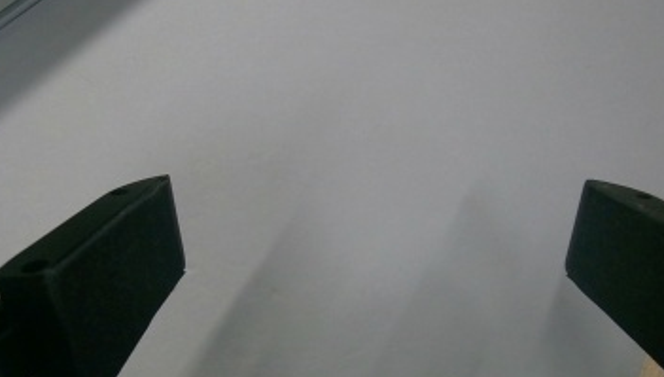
Of point <646, 23> and point <494, 254>, the one farther from the camera is point <646, 23>.
The z-distance from the camera to point <619, 93> is 14.7 cm.
In this image, the depth of point <524, 197> is roughly 12.9 cm.
From the viewpoint of this photo, point <220, 268> is 12.5 cm away.
The real-world distance between point <203, 48> and point <220, 268> is approximately 9.6 cm.
In camera coordinates, point <203, 48> has a depth of 17.2 cm.
The distance from the camera to point <99, 95> is 16.3 cm.
